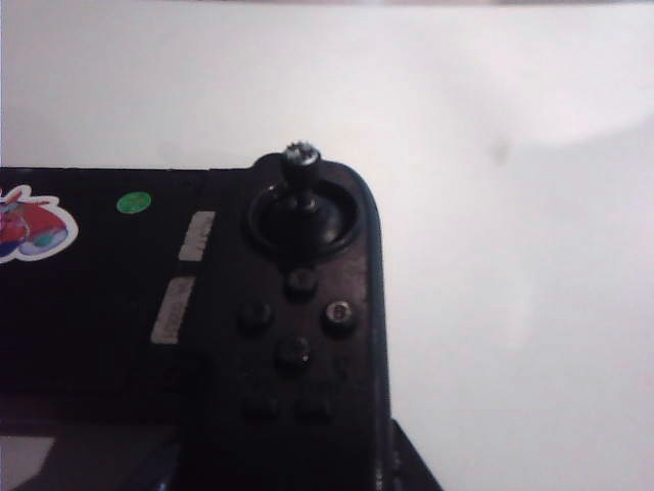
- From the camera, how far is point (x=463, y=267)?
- ~6.1 inches.
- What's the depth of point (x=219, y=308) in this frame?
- ~3.7 inches.
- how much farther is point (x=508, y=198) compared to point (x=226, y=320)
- ~3.1 inches.
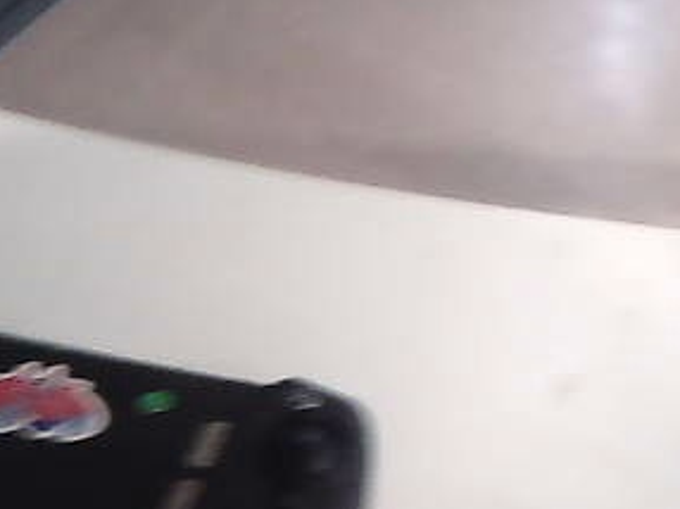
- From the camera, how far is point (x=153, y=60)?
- ~81.8 inches.
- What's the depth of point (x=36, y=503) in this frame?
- ~12.3 inches.
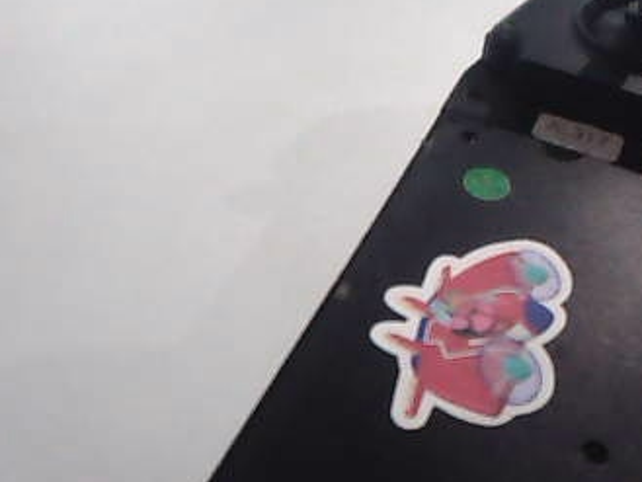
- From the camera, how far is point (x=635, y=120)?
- ~7.8 inches.
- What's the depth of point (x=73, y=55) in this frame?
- ~9.1 inches.
